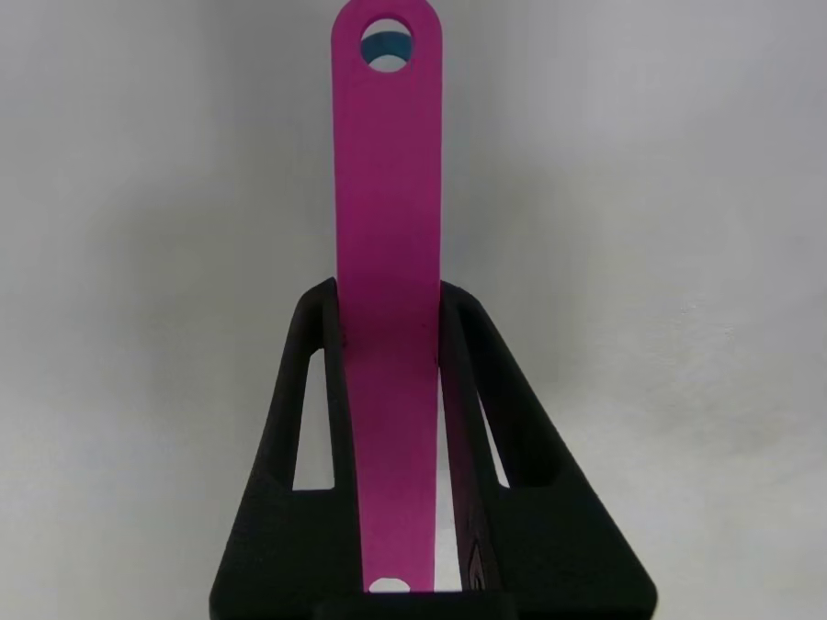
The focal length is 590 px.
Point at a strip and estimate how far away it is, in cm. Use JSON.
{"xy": [387, 184], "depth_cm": 10.6}
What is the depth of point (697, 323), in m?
0.146
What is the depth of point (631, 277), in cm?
14.3
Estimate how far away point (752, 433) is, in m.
0.152
